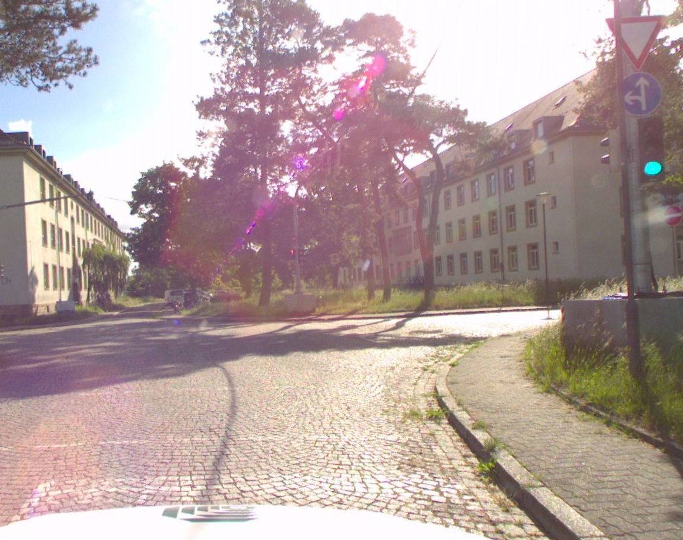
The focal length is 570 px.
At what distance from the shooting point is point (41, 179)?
41.6 metres

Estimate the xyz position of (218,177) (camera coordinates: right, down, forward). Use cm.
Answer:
(-771, -561, 3444)

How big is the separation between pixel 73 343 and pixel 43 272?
2762 cm

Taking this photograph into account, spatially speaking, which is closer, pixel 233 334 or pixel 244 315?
pixel 233 334

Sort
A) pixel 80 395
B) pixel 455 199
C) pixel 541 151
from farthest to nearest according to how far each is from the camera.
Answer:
1. pixel 455 199
2. pixel 541 151
3. pixel 80 395

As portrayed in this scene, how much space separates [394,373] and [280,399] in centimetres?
295

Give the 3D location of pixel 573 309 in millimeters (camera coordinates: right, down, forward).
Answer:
(3207, 592, 9424)

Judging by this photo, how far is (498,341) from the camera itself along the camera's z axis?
1482 centimetres

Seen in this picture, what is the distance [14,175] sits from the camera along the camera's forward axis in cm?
3623

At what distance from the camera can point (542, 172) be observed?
5123cm

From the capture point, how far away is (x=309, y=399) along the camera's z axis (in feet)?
25.5

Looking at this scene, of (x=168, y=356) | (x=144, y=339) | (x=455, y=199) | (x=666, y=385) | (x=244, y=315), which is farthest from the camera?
(x=455, y=199)

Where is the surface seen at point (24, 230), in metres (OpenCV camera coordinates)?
(-22.25, -2.86, 36.29)

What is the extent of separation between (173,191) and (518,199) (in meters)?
29.7

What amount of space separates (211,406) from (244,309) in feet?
82.5

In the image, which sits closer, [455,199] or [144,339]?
[144,339]

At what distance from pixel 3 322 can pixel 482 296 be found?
2587cm

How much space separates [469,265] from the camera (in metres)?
63.0

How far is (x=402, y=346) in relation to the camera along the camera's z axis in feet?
48.4

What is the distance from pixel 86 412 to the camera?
6.58 m

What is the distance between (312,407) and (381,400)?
1064mm

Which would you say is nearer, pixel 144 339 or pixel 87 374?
pixel 87 374

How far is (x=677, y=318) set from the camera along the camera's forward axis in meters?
8.44
